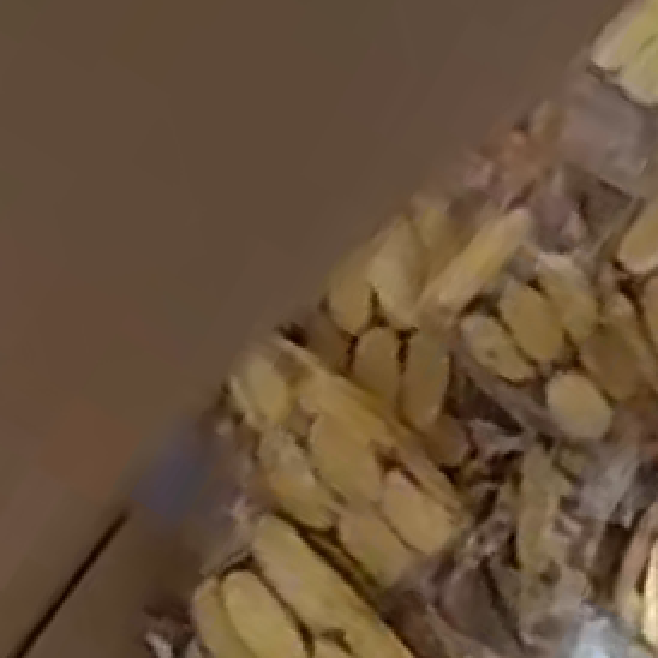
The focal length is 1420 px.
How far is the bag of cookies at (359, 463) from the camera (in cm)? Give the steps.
Endpoints: (228, 379), (445, 549)
True span ~ 19.5 cm
Span in pixels = sqrt((445 - 228)**2 + (549 - 379)**2) = 276 px
Distance from the camera = focal length * true span / span in pixels = 1420 * 19.5 / 276 = 100.3 cm
